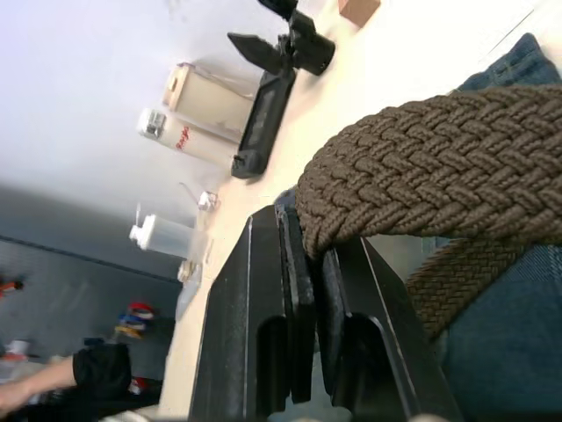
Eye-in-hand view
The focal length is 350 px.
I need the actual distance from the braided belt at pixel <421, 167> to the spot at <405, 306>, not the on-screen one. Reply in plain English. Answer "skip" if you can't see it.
The 3D distance between the braided belt at pixel <421, 167> and the spot at <405, 306> comes to 2.6 cm.

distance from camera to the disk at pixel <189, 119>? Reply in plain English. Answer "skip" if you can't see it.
skip

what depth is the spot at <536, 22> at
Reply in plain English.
The spot at <536, 22> has a depth from the camera of 20.4 cm.

